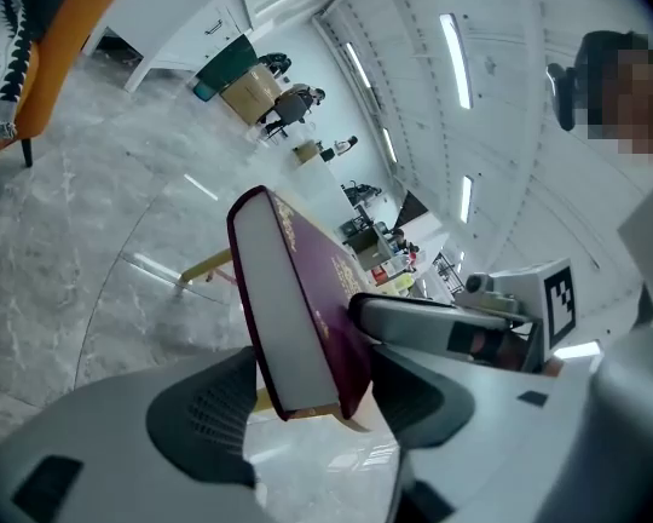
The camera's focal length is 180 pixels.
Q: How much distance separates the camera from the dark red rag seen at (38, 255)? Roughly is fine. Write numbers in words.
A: Not found
Q: How far is pixel (339, 185) away from pixel (271, 180)? Roughly is fine. Write numbers in words.
A: One hundred fifteen centimetres
Q: If you measured straight from pixel (477, 320) to pixel (218, 114) with a ruler, what would you get? Roughly is fine. Write numbers in words.
A: Two hundred twenty centimetres
Q: Need the closer of the book seen at (302, 312) and pixel (362, 131) to the camera.
A: The book seen at (302, 312)
